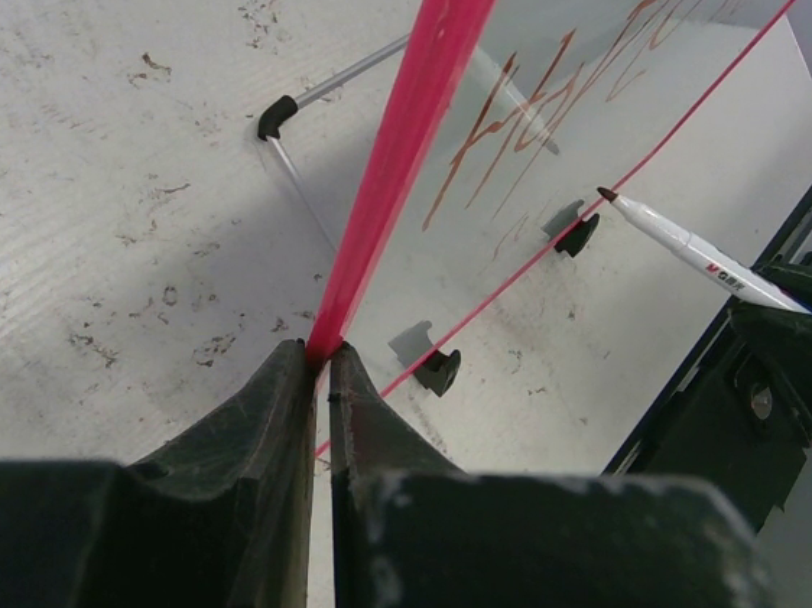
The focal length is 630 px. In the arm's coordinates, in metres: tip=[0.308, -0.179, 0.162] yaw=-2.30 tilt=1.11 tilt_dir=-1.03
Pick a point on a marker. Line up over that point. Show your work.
Marker: at (679, 240)
Going straight down, the gripper lands at: (163, 363)
Error right in the picture ≈ 0.136 m
Error up in the picture ≈ 0.043 m
Picture right, in the arm's axes = (cos(yaw), sin(yaw)) = (cos(-2.30), sin(-2.30)) = (-0.666, -0.746)
Picture up, in the arm's axes = (-sin(yaw), cos(yaw)) = (0.746, -0.666)
Move = error right × picture right + error up × picture up = 0.136 × (-0.666, -0.746) + 0.043 × (0.746, -0.666) = (-0.058, -0.130) m
New position = tip + move = (0.308, -0.179) + (-0.058, -0.130) = (0.250, -0.309) m
Distance to move = √((-0.058)² + (-0.130)²) = 0.142 m
Lined up before moving (within 0.02 m)? 0.142 ≥ 0.02, so no
